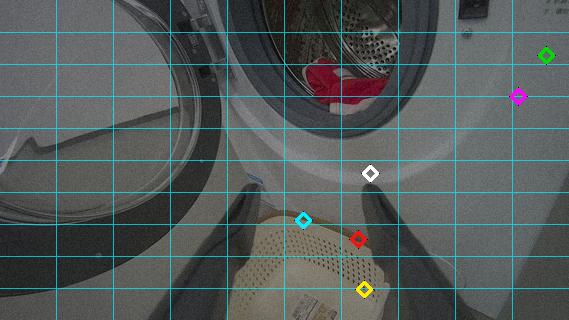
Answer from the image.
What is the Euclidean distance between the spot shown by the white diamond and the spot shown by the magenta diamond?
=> 21.9 centimetres
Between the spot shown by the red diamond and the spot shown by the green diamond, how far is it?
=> 34.5 centimetres
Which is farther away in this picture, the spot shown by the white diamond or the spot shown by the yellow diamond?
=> the spot shown by the yellow diamond
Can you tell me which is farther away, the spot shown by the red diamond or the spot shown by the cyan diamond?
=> the spot shown by the cyan diamond
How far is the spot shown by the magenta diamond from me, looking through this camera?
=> 19.2 centimetres
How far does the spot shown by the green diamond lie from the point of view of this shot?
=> 16.5 centimetres
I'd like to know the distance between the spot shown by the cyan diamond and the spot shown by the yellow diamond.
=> 16.9 centimetres
